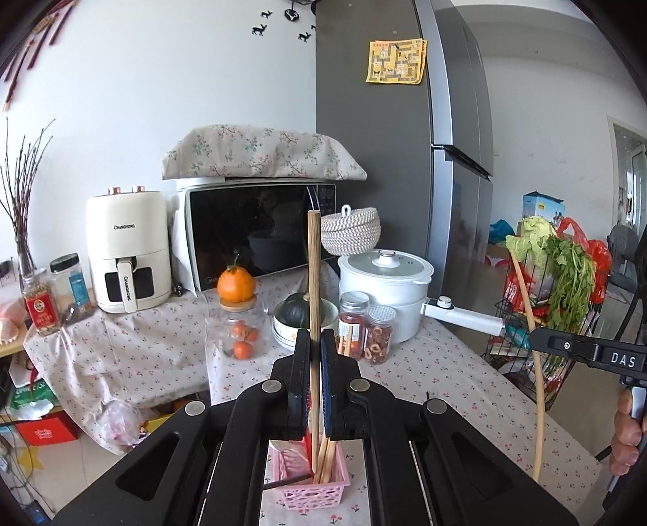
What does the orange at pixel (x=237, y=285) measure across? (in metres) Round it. Best guess: 0.08m.
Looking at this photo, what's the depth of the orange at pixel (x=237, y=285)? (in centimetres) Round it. Somewhere near 49cm.
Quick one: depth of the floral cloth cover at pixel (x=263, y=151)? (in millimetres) Approximately 546mm.
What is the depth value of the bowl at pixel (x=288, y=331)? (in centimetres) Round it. It's roughly 52cm from the lens.
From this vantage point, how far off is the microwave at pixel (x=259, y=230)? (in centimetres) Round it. 63cm, roughly.
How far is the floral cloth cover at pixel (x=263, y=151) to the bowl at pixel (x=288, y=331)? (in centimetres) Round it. Roughly 43cm.
